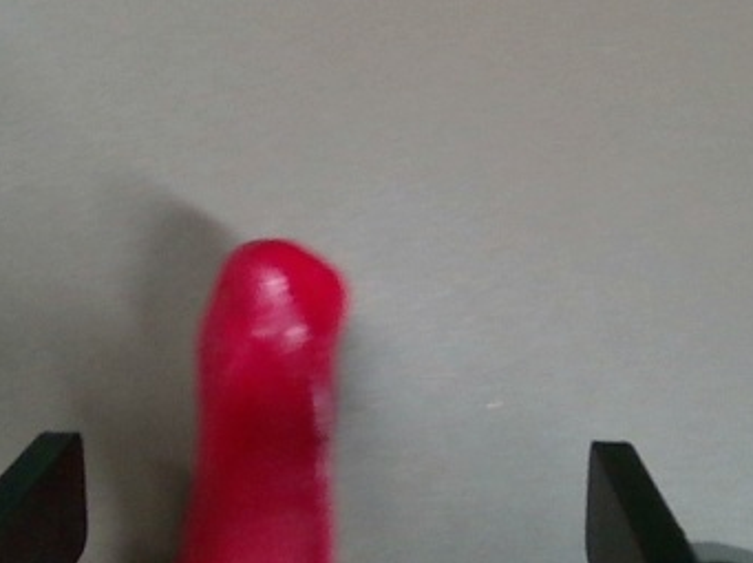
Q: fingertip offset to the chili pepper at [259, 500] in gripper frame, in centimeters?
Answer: 1.5 centimeters to the left, 0.2 centimeters down and 0.0 centimeters forward
